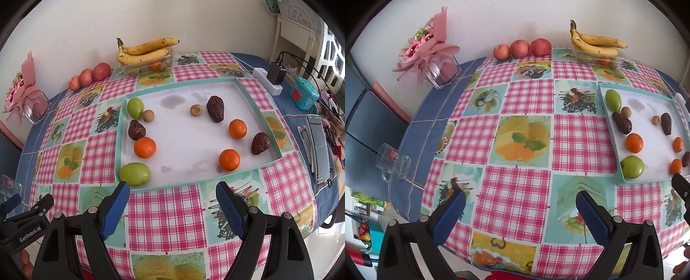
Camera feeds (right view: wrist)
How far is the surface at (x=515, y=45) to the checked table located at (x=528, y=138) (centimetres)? 37.0
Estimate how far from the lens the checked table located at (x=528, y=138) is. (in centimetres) 25.4
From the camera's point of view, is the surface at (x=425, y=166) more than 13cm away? yes
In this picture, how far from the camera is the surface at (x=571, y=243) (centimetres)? 15.5
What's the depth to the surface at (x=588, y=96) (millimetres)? 265
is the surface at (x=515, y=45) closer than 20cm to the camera no
